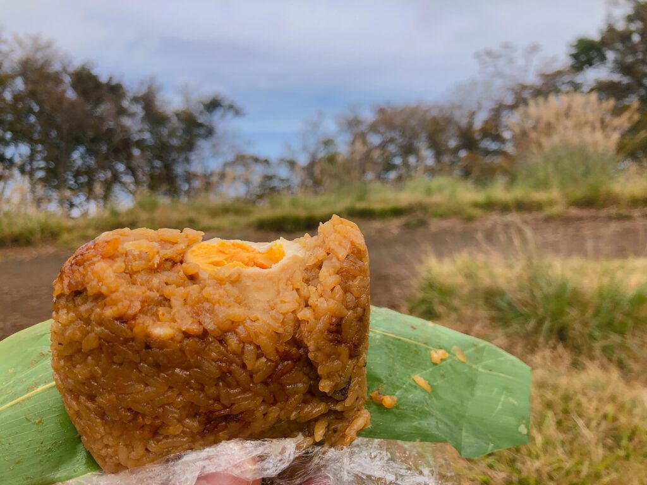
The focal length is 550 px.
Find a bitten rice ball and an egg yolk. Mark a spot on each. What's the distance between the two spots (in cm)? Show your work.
Bitten rice ball: at (212, 340), depth ≈ 12.2 cm
Egg yolk: at (234, 254), depth ≈ 14.0 cm
Offset across the image ≈ 1.9 cm
Depth offset = 14.0 - 12.2 = 1.8 cm
Straight-line distance = sqrt(offset across the image^2 + depth offset^2) = sqrt(1.9^2 + 1.8^2) = 2.6 cm
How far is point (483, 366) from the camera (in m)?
0.190
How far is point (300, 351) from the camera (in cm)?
12.7
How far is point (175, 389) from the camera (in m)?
0.123
